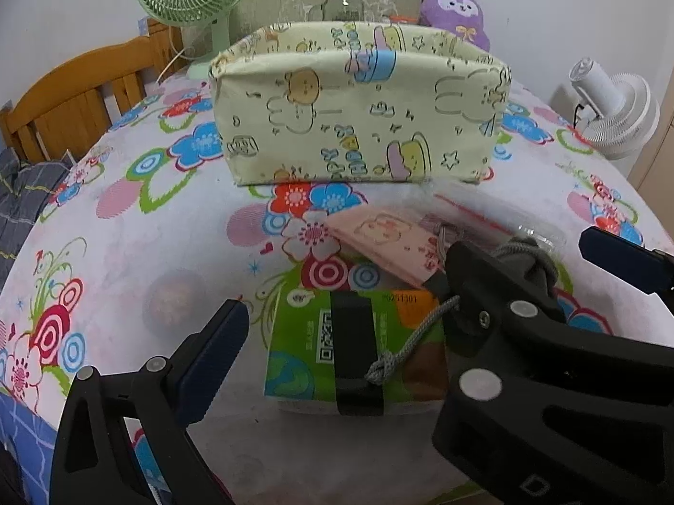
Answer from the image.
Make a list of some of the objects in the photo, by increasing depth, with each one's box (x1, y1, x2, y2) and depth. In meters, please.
green packaged box: [265, 288, 448, 412]; 0.101 m
pink pouch: [326, 205, 441, 288]; 0.156 m
clear plastic case: [401, 179, 566, 254]; 0.201 m

